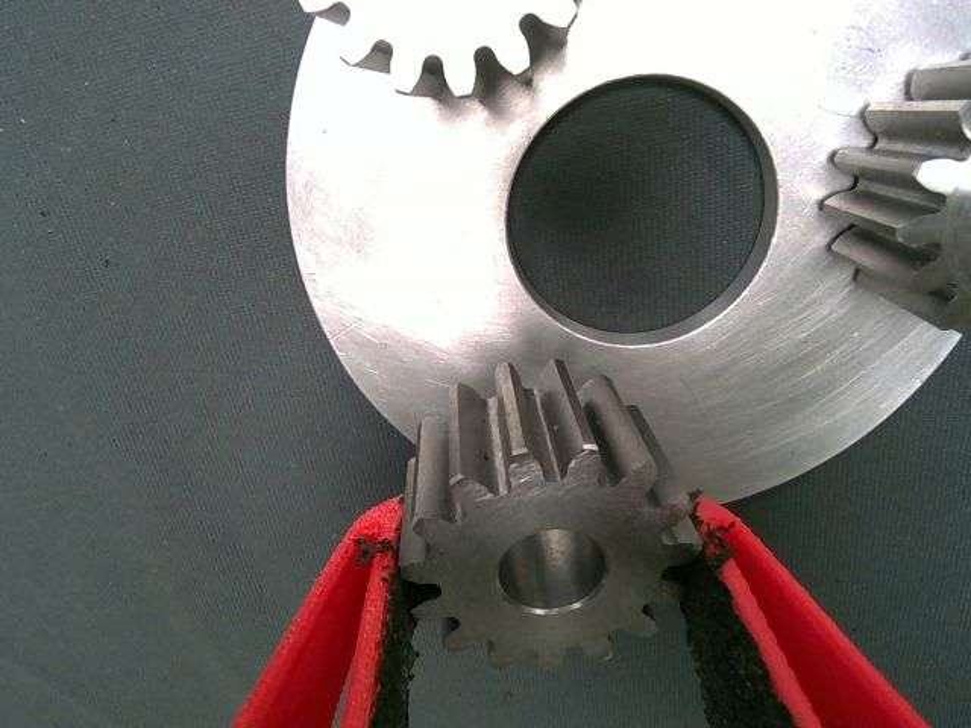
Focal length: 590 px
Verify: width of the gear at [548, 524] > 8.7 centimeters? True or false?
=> False
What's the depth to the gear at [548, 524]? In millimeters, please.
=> 77 millimeters
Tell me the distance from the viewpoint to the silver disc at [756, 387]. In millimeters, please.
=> 122 millimeters
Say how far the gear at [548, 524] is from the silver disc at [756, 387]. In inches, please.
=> 2.7 inches
